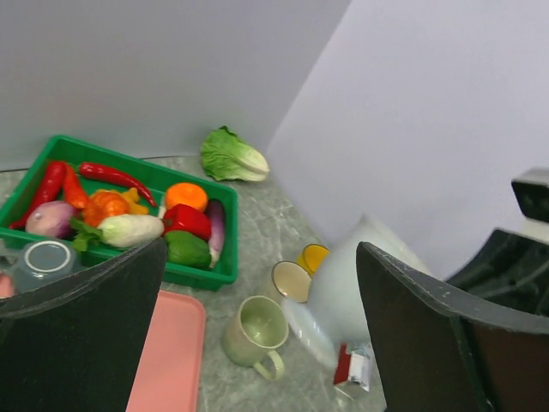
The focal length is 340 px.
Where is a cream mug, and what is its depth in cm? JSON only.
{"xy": [258, 330], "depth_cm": 59.3}
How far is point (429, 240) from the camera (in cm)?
73.8
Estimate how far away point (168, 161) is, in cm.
80.9
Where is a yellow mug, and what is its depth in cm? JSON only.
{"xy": [313, 253], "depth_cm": 69.8}
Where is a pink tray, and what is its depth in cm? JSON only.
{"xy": [168, 371], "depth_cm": 49.2}
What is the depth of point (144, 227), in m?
0.549
